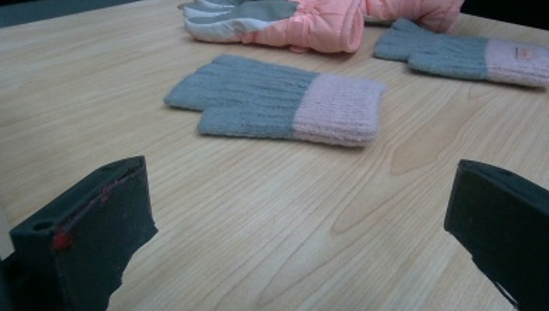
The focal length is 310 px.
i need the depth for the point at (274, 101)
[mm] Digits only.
229

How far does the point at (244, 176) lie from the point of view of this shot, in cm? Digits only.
18.0

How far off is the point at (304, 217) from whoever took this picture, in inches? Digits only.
6.2

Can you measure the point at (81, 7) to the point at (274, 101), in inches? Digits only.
60.5

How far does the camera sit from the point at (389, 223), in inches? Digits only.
6.1

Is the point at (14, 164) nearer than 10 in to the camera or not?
Yes.

